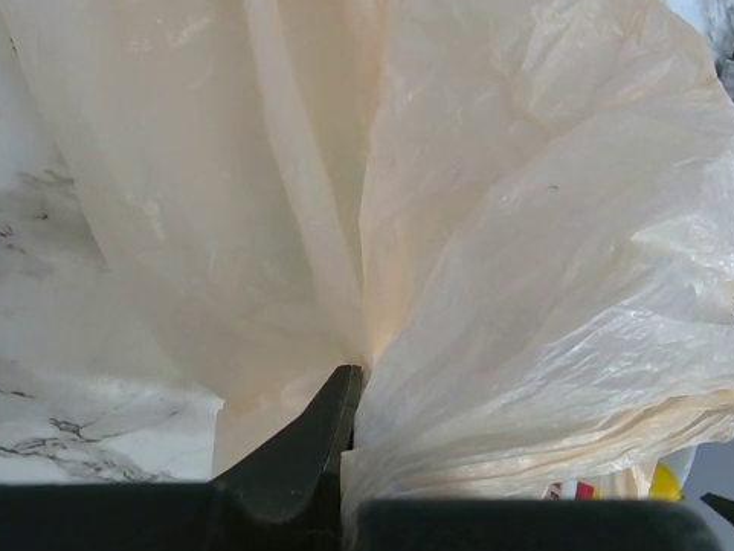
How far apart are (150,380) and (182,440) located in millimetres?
39

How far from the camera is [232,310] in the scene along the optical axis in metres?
0.28

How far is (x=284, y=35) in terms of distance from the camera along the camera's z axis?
0.26 meters

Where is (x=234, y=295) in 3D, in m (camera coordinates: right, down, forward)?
(-0.062, 0.010, 0.282)

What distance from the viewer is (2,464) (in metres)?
0.24

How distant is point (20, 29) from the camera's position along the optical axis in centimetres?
21.3

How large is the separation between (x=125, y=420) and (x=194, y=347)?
4.5 cm

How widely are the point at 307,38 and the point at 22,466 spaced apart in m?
0.21

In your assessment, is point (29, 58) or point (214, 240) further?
point (214, 240)

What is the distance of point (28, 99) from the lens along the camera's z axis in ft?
0.72

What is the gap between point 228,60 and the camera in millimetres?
261

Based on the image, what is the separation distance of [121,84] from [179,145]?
1.25 inches

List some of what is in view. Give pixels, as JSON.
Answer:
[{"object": "bag", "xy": [530, 229]}]

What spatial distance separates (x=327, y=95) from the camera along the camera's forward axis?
257 millimetres

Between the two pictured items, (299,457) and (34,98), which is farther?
(34,98)

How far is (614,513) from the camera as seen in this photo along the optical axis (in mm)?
32

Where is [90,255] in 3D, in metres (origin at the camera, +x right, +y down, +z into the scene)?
(-0.113, -0.008, 0.247)

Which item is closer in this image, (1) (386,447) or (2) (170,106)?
(1) (386,447)
